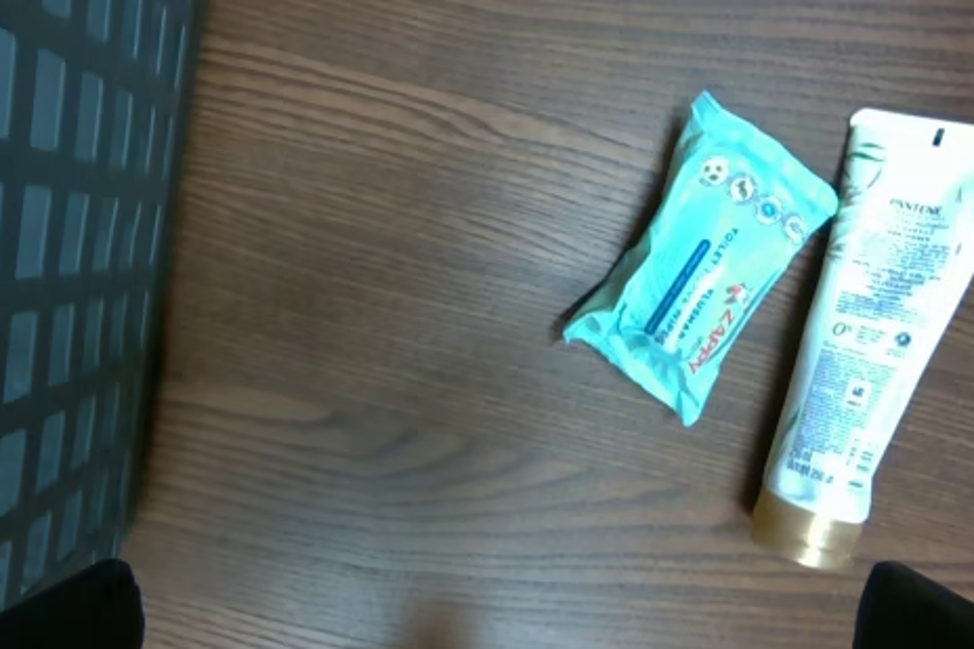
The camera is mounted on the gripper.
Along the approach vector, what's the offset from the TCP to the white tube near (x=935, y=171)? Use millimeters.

Around 253 millimeters to go.

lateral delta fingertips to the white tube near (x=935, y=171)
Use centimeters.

Looks like 21.0 centimeters right.

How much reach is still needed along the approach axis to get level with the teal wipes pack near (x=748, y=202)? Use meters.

Roughly 0.233 meters.

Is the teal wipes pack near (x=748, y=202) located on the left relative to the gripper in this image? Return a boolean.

False

